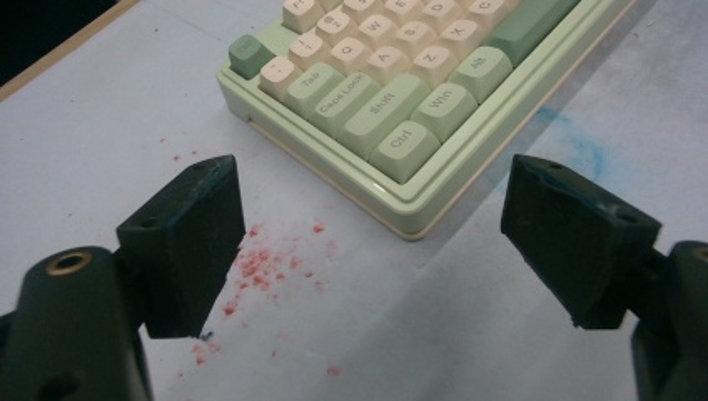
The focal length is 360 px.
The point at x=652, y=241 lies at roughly 0.07 meters from the camera.
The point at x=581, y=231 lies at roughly 0.08 meters from the camera.
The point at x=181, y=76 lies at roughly 0.26 meters from the camera.
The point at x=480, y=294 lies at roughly 0.13 meters from the camera.
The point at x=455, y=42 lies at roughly 0.15 meters from the camera.
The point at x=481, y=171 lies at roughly 0.15 meters from the camera.
